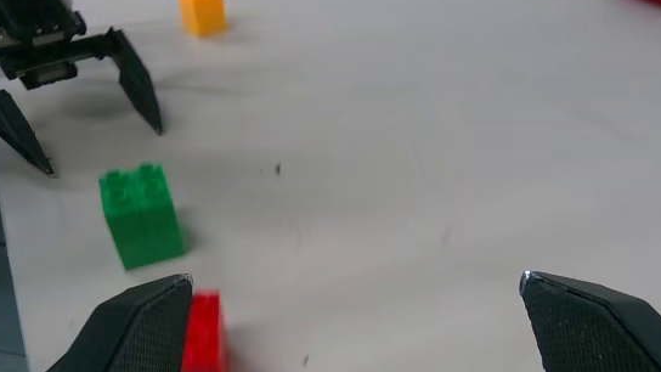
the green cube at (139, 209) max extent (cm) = 4.5
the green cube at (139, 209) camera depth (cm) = 21.6
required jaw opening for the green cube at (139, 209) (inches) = 1.2
